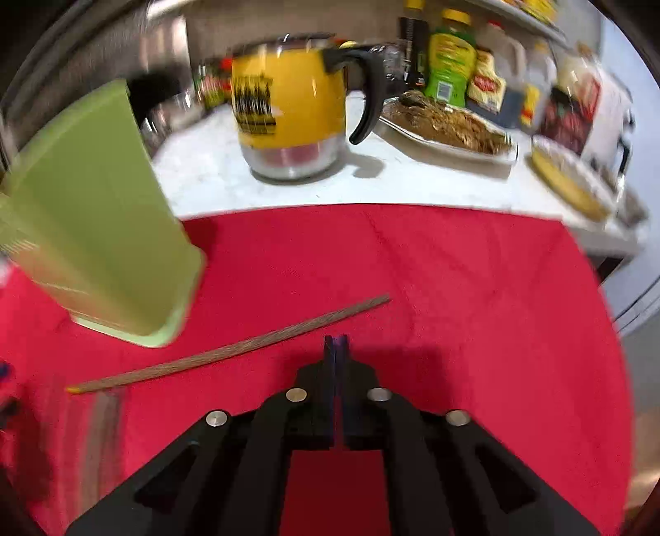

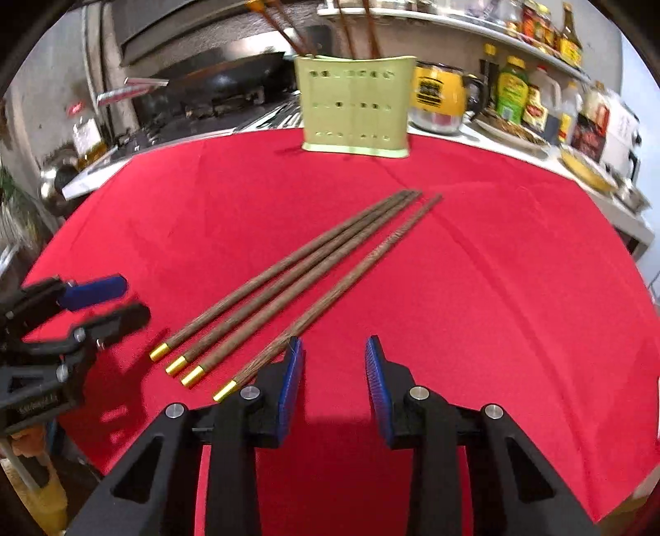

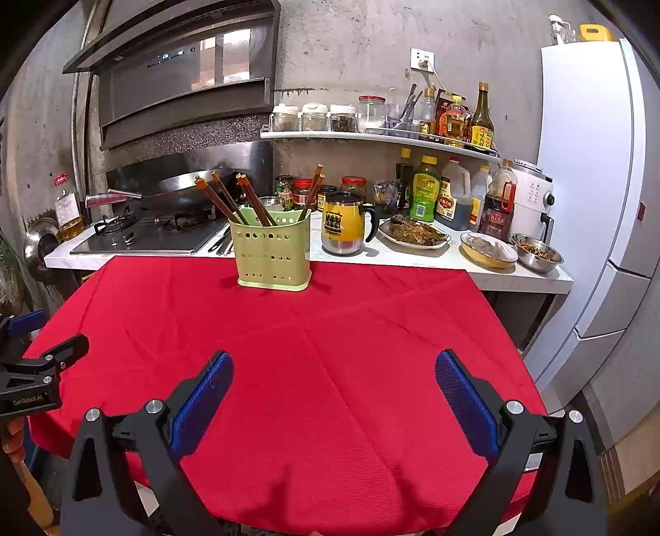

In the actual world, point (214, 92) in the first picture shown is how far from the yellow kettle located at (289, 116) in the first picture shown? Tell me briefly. Straight line: 38.7 cm.
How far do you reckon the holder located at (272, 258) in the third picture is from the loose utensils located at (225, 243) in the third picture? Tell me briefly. Roughly 27.0 cm in a straight line.
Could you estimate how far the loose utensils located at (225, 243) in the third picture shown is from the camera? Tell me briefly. It's about 62.8 cm away.
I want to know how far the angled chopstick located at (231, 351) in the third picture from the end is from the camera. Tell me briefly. Somewhere near 13.2 cm.
